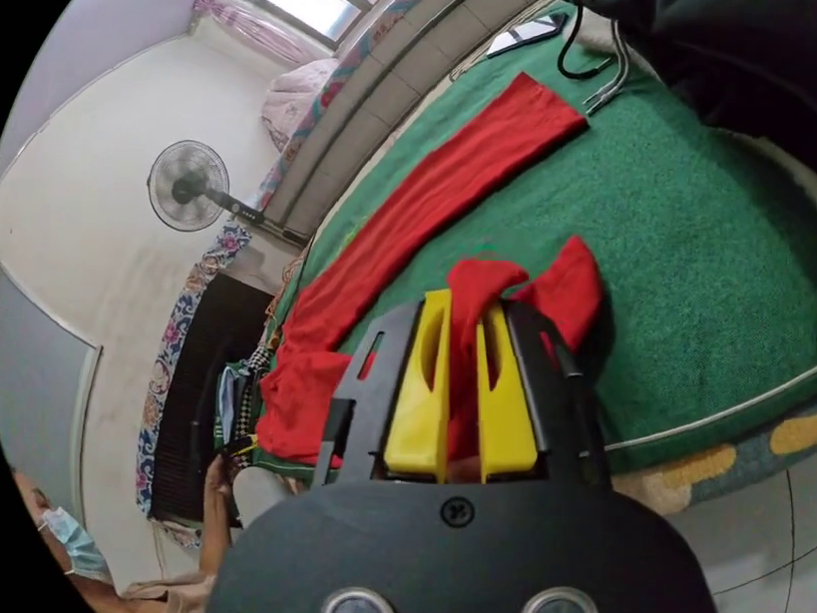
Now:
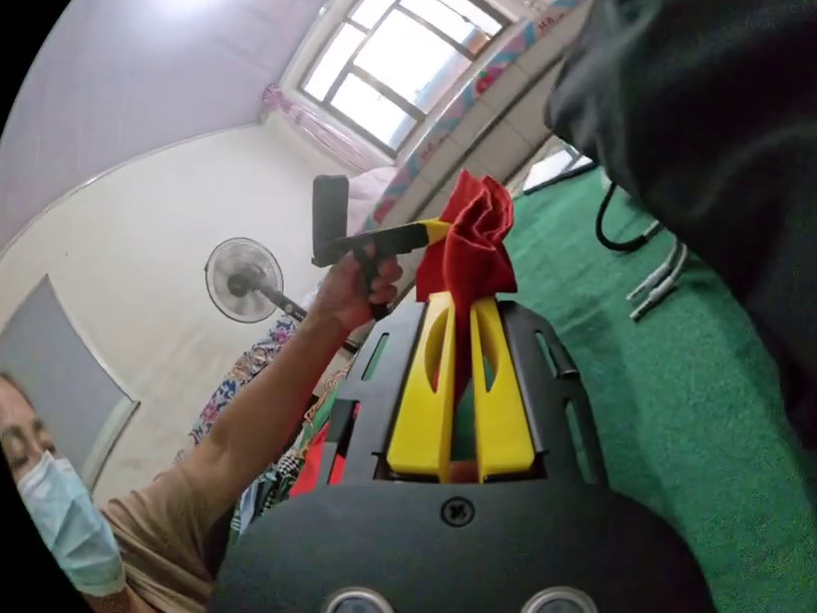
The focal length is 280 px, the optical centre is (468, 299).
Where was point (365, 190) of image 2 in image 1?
[305, 82]
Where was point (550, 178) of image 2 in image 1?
[512, 44]
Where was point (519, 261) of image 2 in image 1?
[486, 103]
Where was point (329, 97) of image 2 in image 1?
out of view
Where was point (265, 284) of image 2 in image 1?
[210, 187]
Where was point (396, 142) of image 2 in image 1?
[337, 33]
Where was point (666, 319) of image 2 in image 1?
[614, 111]
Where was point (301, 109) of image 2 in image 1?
[234, 9]
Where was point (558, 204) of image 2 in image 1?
[521, 61]
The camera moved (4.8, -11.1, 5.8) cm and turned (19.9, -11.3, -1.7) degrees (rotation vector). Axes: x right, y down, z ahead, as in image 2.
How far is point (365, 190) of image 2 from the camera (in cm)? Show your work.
In image 1: (305, 82)
Lens distortion: too large to triangulate
Depth ≈ 239.0 cm
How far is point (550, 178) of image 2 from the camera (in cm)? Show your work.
In image 1: (512, 44)
Lens distortion: too large to triangulate
Depth ≈ 46.3 cm
